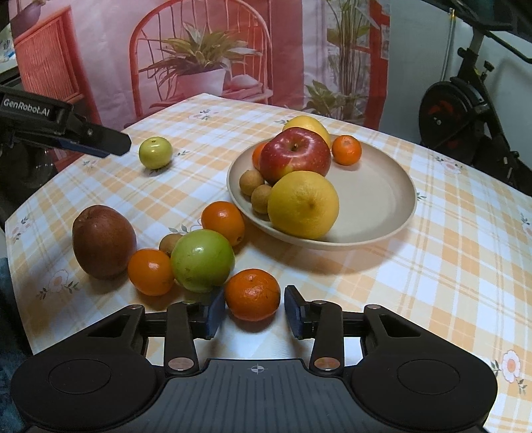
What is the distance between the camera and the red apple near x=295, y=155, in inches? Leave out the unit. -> 8.2
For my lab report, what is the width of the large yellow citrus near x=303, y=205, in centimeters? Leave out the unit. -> 5.4
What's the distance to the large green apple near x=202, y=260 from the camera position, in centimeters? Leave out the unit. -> 15.8
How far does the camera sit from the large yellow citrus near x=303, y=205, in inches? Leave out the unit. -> 6.6
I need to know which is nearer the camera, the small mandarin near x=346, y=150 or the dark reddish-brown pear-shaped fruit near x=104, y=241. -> dark reddish-brown pear-shaped fruit
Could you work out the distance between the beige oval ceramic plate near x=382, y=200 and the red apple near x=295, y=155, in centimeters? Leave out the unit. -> 10.9
